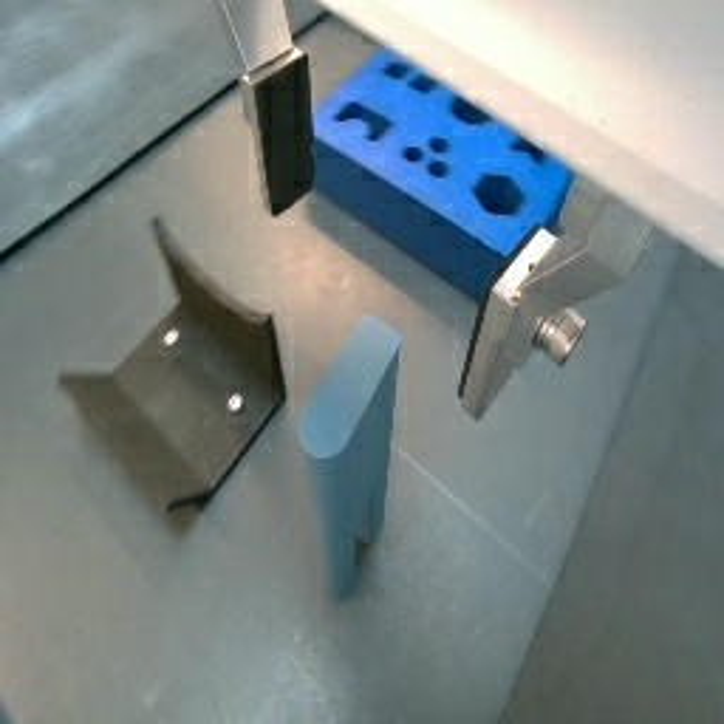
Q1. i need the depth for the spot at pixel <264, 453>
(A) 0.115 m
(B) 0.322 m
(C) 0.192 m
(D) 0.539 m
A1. (B) 0.322 m

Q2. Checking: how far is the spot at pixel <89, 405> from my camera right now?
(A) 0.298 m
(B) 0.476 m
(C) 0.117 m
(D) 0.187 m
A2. (A) 0.298 m

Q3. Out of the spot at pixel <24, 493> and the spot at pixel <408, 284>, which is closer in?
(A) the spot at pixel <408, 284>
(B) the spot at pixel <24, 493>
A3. (B) the spot at pixel <24, 493>

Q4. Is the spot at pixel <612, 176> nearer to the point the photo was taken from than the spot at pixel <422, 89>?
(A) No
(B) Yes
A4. (B) Yes

